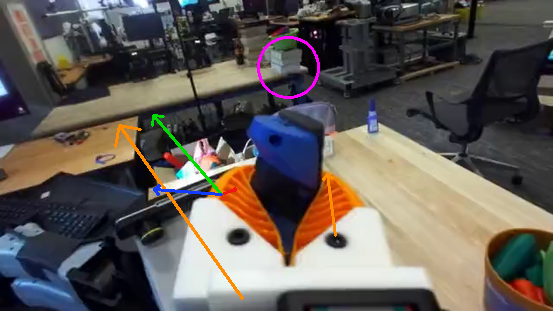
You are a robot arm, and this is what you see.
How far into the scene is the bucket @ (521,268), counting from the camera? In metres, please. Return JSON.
{"estimate_m": 0.4}

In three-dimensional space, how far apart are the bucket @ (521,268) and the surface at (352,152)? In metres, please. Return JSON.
{"estimate_m": 0.5}

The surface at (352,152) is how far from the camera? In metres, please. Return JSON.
{"estimate_m": 0.9}

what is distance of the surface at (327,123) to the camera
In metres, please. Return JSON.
{"estimate_m": 0.9}

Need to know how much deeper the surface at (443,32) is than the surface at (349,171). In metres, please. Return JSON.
{"estimate_m": 3.9}

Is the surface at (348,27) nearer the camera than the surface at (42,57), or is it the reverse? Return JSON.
{"estimate": "surface at (42,57)"}

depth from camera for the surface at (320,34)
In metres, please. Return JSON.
{"estimate_m": 4.6}

